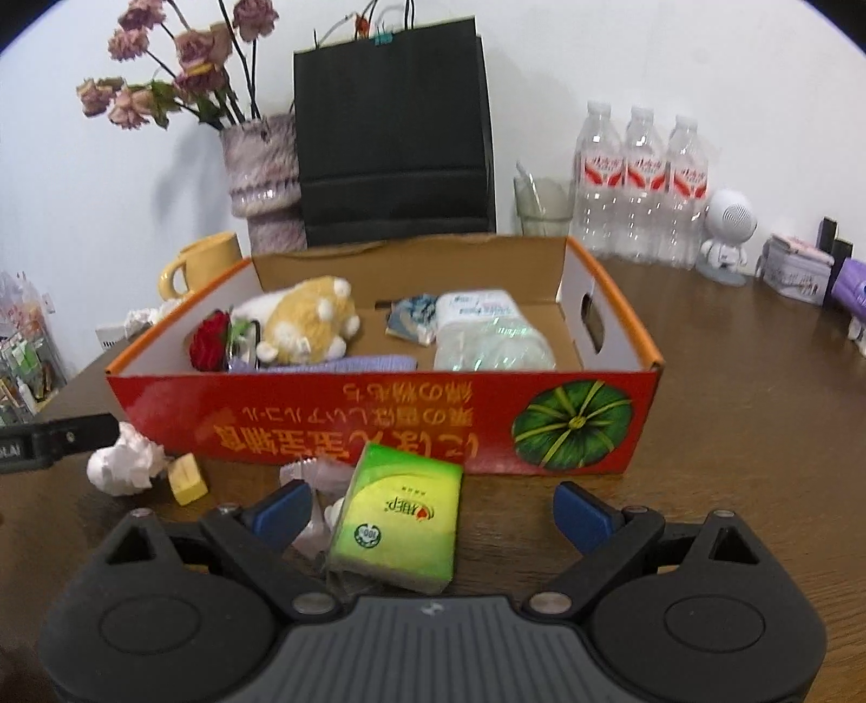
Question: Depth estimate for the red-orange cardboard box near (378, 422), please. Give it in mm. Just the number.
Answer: 198

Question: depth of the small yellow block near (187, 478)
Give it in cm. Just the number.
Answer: 21.1

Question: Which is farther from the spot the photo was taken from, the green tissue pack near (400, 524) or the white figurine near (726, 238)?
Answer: white figurine

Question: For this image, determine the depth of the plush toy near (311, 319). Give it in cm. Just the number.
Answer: 27.4

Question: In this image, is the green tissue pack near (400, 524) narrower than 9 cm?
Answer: Yes.

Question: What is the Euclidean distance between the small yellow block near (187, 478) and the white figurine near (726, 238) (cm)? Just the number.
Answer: 66.7

